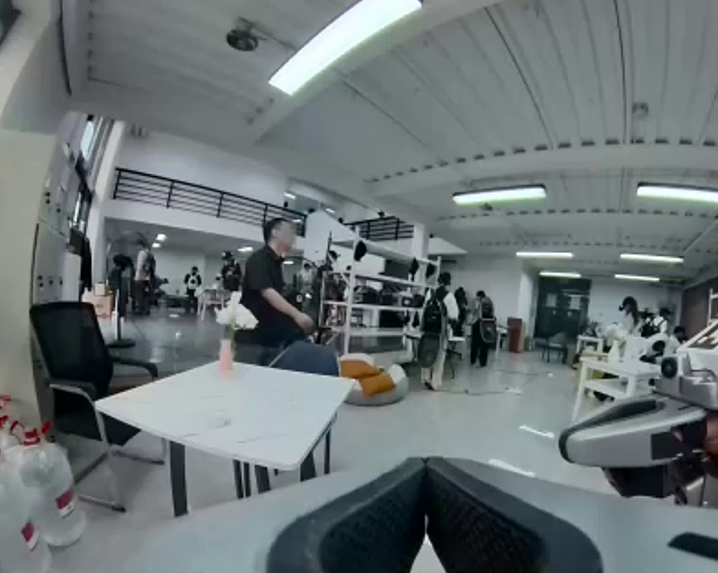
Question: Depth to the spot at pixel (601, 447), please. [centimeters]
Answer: About 12.2cm.

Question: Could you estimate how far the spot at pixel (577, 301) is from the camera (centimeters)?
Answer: About 434.5cm.

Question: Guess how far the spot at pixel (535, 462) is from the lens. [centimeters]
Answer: About 159.3cm.

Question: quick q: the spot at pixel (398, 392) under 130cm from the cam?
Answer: Nope.

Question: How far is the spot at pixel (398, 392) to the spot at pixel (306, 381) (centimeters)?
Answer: About 202.2cm.

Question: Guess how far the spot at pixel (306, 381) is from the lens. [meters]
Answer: About 1.146m.

